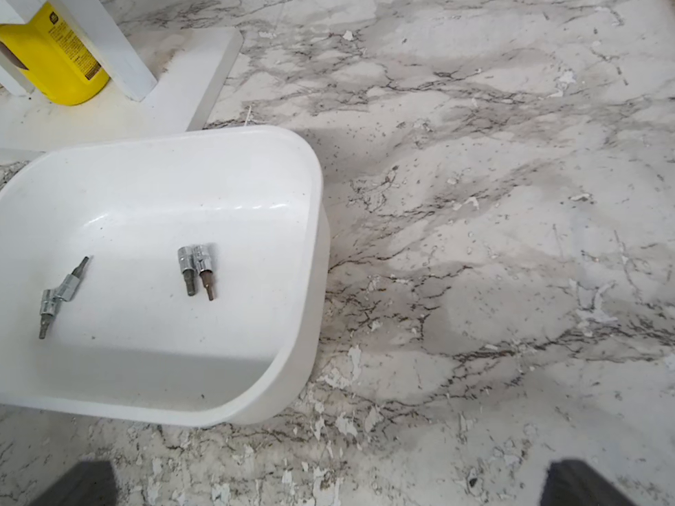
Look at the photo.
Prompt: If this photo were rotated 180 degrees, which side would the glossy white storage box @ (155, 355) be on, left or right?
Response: Right

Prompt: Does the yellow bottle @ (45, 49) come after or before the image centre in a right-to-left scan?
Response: After

